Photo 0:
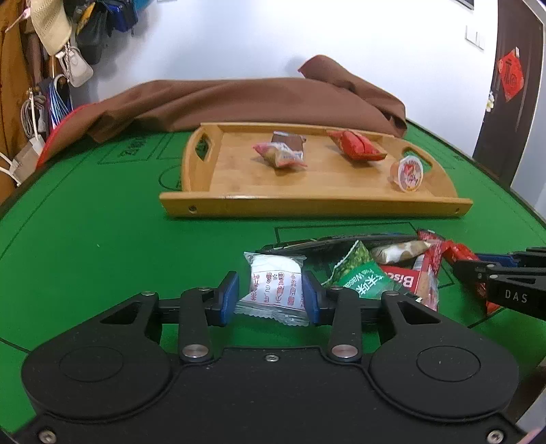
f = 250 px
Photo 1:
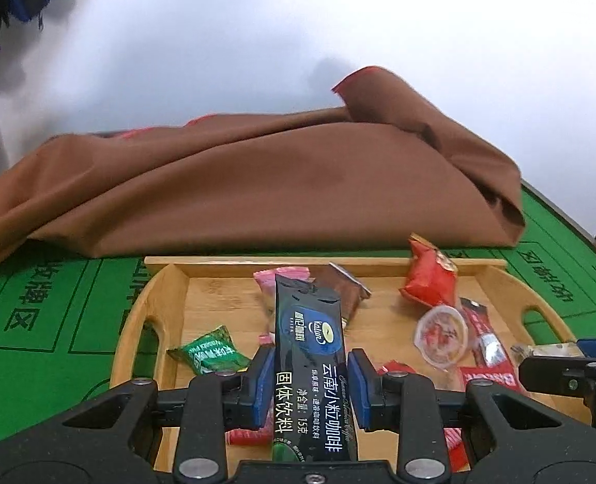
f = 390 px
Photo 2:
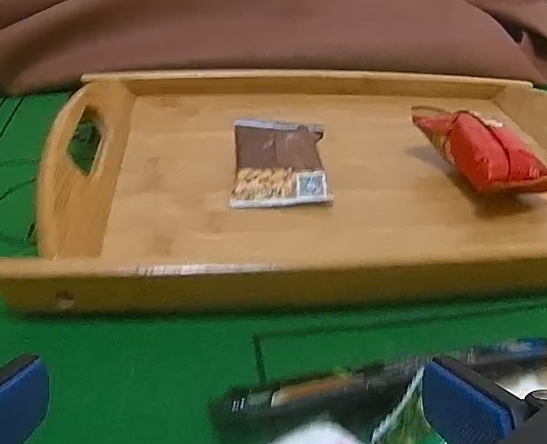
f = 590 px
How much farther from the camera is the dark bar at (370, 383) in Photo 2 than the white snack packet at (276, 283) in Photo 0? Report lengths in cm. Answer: 5.5 centimeters.
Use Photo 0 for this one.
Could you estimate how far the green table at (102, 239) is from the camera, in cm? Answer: ~20.9 centimeters.
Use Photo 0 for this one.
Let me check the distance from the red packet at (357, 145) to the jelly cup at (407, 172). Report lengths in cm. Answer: ~8.9 centimeters.
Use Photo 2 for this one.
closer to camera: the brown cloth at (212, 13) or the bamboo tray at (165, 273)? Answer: The bamboo tray.
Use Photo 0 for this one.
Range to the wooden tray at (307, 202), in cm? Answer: ~23.9 centimeters.
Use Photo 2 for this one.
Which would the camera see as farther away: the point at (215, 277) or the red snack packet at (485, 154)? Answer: The red snack packet at (485, 154).
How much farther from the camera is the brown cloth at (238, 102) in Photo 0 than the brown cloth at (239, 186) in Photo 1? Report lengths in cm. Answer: 7.0 centimeters.
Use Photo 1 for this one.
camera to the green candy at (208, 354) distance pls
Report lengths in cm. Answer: ~24.6 centimeters.
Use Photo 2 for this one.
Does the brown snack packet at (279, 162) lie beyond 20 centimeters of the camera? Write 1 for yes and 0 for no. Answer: 1
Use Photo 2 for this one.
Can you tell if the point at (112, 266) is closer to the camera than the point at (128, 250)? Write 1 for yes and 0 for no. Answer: 1
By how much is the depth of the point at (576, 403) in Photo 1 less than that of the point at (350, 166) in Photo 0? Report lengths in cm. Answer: 12.2 centimeters.
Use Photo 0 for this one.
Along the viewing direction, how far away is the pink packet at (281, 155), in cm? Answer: ~30.3 centimeters.
